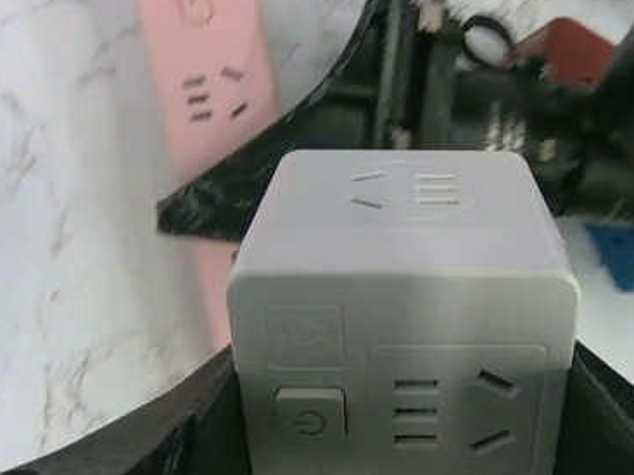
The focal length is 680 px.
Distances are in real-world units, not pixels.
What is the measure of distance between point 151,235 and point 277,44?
108mm

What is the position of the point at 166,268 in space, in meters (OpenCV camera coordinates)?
(-0.063, 0.014, 0.301)

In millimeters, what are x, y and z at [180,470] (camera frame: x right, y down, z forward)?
(-18, 31, 93)

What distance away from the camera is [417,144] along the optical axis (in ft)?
0.802

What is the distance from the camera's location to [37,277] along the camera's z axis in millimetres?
286

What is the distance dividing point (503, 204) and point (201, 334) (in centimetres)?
20.1

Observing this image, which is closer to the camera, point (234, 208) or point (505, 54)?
point (234, 208)

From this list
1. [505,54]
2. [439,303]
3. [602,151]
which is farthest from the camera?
[505,54]

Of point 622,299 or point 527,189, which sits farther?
point 622,299

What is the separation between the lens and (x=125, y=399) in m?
0.290

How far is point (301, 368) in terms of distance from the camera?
11.5 centimetres

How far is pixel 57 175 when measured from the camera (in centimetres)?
29.3

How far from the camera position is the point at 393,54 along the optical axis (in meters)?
0.234

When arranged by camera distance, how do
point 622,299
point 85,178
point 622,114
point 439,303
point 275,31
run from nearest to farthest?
point 439,303, point 622,114, point 85,178, point 275,31, point 622,299

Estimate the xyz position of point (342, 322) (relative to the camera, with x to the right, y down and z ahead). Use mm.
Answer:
(4, 14, 110)

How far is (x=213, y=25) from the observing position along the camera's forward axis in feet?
0.872

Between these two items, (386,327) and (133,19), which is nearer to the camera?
(386,327)

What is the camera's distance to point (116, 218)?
11.72 inches

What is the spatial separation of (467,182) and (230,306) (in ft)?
0.183

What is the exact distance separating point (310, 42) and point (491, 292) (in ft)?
0.829

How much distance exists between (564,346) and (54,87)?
25.1 centimetres

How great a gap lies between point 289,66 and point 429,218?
0.732 feet

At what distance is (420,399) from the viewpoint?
0.377 feet
